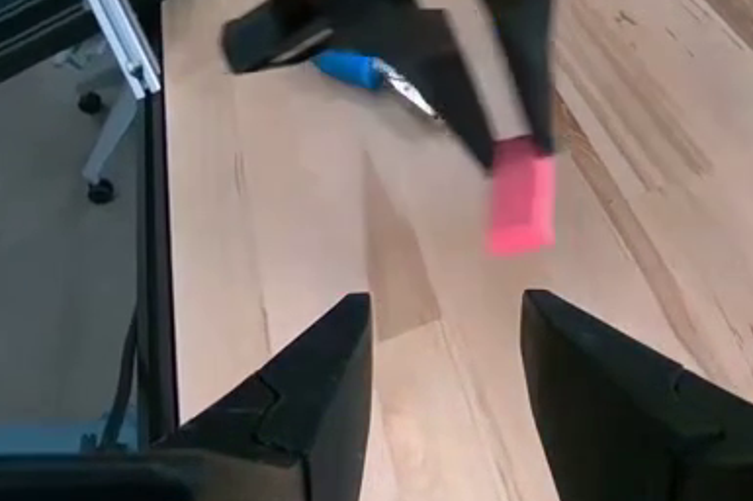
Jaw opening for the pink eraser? Around 2.2 cm
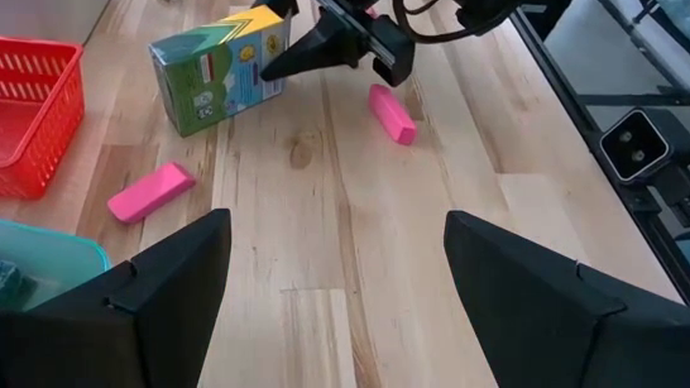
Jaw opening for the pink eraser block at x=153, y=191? Around 2.3 cm
